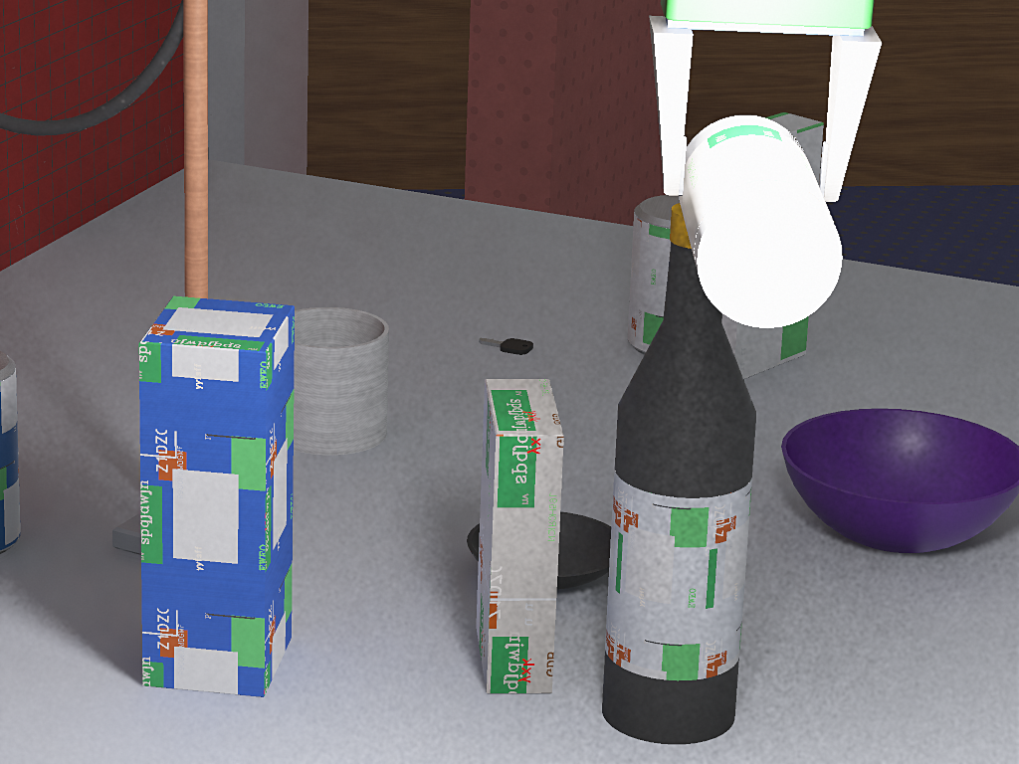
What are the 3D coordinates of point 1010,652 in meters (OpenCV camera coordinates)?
(0.301, 0.162, 1.762)

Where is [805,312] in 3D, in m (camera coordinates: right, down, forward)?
(0.130, -0.030, 1.288)

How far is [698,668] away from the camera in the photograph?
1623mm

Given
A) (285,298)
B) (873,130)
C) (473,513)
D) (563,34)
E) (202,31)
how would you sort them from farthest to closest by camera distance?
(873,130)
(563,34)
(285,298)
(473,513)
(202,31)

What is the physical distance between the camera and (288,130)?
4054mm

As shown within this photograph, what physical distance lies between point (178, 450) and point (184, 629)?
0.110 meters

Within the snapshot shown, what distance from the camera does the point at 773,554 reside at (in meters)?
1.881

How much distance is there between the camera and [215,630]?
1661 millimetres

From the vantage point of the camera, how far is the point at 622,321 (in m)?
2.277

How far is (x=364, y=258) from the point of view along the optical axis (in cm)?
239.6

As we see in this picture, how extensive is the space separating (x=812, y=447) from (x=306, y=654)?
16.09 inches

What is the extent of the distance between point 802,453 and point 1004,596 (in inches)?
7.07

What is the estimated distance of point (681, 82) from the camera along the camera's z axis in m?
1.327

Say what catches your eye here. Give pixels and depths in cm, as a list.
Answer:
- box [216, 494]: 163.1 cm

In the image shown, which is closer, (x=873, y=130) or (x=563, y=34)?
(x=563, y=34)

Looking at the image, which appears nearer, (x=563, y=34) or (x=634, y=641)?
(x=634, y=641)

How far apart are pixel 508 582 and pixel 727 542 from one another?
0.446ft

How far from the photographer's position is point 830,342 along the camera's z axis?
2250mm
